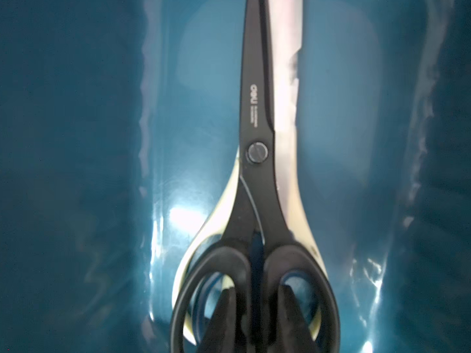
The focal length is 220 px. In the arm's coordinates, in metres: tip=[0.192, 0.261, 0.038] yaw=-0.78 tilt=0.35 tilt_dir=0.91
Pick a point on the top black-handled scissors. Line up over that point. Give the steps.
Top black-handled scissors: at (240, 341)
Spot straight below the gripper: (250, 301)
Gap right in the image ≈ -0.004 m
Gap up in the image ≈ -0.006 m
Image right, in the arm's axes = (cos(yaw), sin(yaw)) = (cos(-0.78), sin(-0.78)) = (0.711, -0.703)
Image up, in the arm's axes = (-sin(yaw), cos(yaw)) = (0.703, 0.711)
Move = gap right · image right + gap up · image up = -0.004 · (0.711, -0.703) + (-0.006) · (0.703, 0.711) = (-0.007, -0.001) m
New position = tip + move = (0.192, 0.261) + (-0.007, -0.001) = (0.185, 0.260) m
Distance to move = √((-0.007)² + (-0.001)²) = 0.007 m
Already lined up (within 0.02 m)? 0.007 < 0.02, so yes
